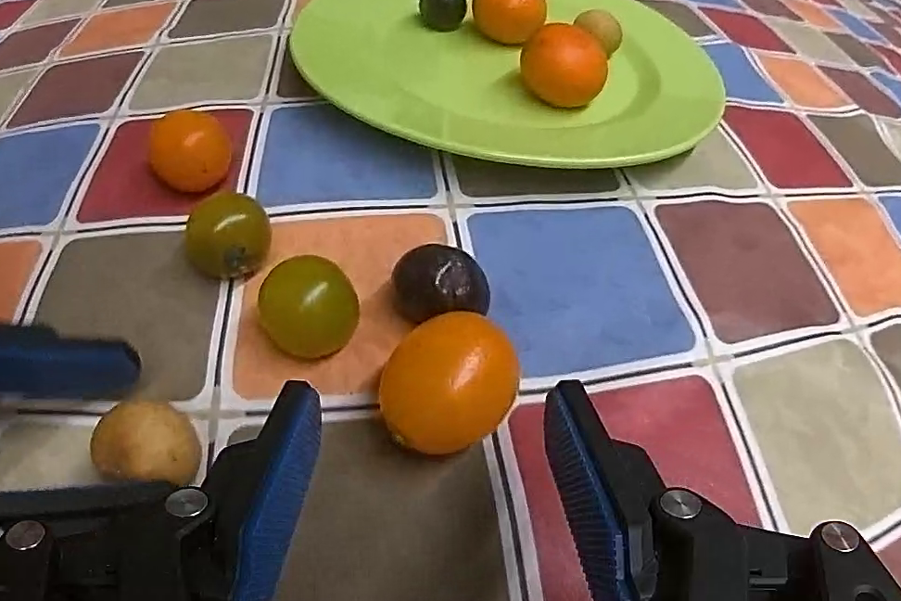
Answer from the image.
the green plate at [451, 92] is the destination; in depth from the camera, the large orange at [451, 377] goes farther
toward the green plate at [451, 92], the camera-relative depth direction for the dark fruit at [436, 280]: farther
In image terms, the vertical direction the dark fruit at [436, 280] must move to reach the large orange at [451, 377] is down.
